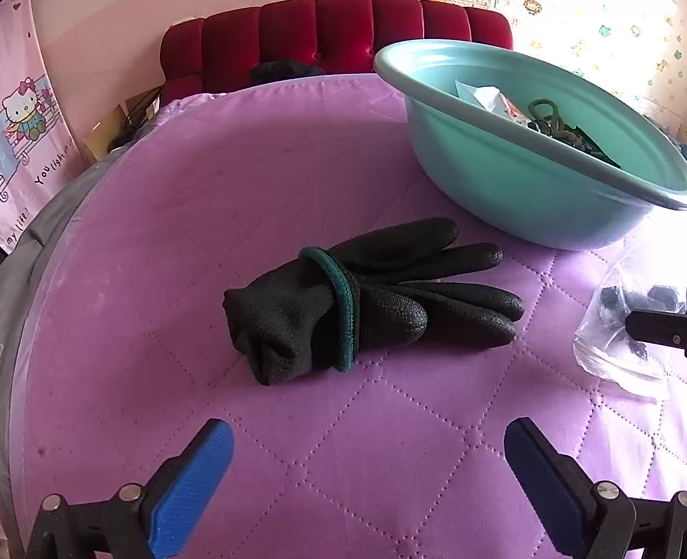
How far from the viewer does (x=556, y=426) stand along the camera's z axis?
13.0 cm

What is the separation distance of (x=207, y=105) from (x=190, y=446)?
41.4cm

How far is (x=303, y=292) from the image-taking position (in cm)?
13.3

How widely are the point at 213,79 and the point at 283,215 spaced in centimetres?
98.9

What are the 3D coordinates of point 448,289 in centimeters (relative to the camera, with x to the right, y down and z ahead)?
(5.0, 0.4, 15.2)

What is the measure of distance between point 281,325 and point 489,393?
106mm

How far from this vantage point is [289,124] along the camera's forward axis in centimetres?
31.1

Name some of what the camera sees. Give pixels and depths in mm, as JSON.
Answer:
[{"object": "black gloves", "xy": [372, 300], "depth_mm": 138}]

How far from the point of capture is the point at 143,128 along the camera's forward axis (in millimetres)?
337

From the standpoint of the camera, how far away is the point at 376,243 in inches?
6.24

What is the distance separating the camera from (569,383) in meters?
0.14

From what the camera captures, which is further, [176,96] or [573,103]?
[176,96]

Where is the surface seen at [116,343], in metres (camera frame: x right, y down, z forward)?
(-0.140, 0.033, 0.163)

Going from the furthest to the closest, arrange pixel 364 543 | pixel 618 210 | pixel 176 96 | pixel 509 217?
pixel 176 96, pixel 509 217, pixel 618 210, pixel 364 543

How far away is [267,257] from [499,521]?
19.2 centimetres

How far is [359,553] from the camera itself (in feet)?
0.33

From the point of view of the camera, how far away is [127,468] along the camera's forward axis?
121mm

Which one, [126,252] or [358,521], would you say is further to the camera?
[126,252]
